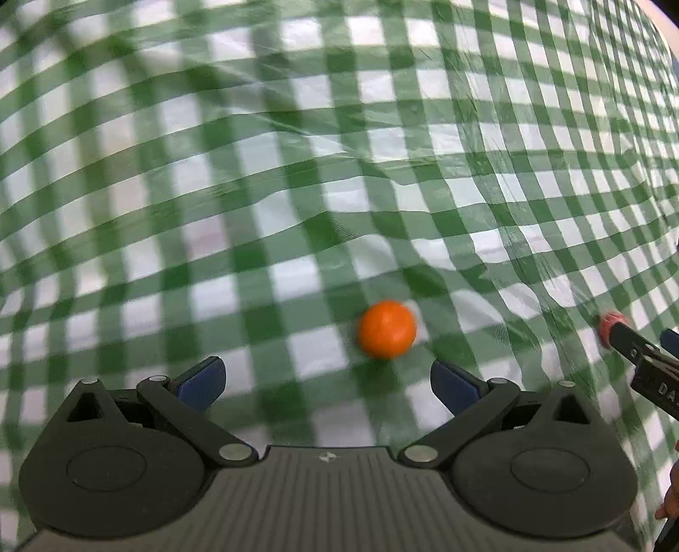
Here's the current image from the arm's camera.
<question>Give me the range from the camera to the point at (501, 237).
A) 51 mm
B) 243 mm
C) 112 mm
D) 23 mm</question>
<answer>B) 243 mm</answer>
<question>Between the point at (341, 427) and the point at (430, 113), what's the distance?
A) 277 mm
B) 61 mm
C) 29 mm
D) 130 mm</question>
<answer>A) 277 mm</answer>
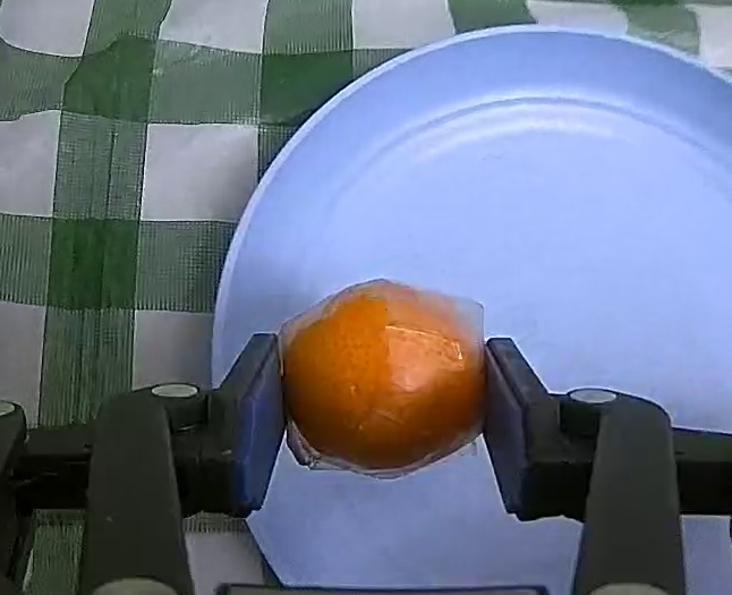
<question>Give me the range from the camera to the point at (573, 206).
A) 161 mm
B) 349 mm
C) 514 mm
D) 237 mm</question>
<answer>D) 237 mm</answer>
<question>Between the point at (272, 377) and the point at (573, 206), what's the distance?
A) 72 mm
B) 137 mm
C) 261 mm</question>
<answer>B) 137 mm</answer>
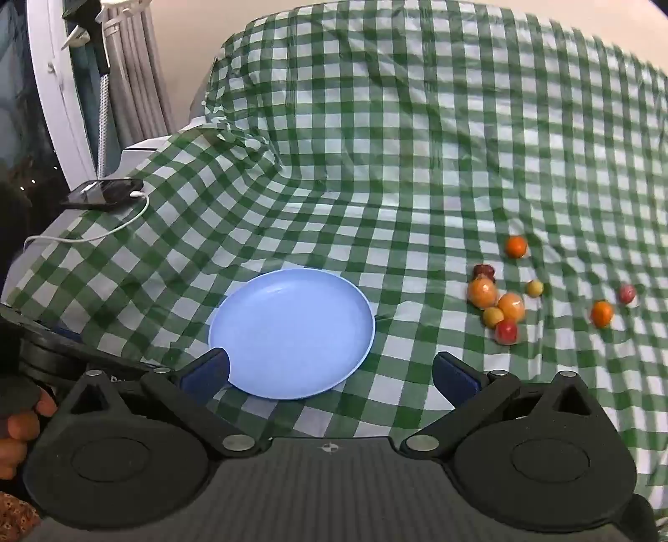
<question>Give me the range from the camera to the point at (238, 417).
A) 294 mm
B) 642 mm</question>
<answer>A) 294 mm</answer>
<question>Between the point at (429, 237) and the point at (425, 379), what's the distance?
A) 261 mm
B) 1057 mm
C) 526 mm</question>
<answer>A) 261 mm</answer>
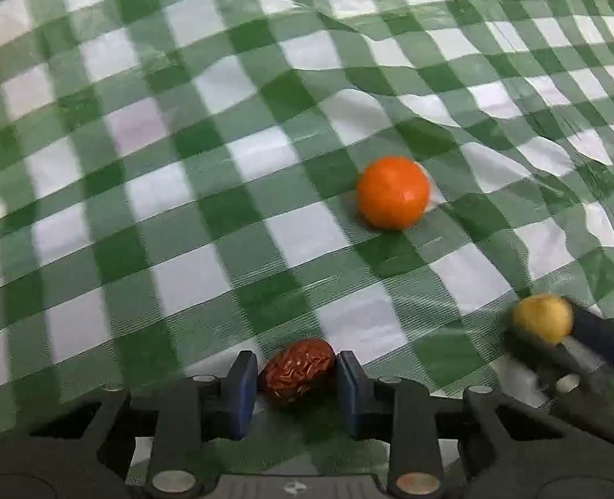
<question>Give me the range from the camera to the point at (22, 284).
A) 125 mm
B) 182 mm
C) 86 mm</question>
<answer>B) 182 mm</answer>
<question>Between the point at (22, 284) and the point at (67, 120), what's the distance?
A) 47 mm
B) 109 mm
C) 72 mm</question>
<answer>B) 109 mm</answer>
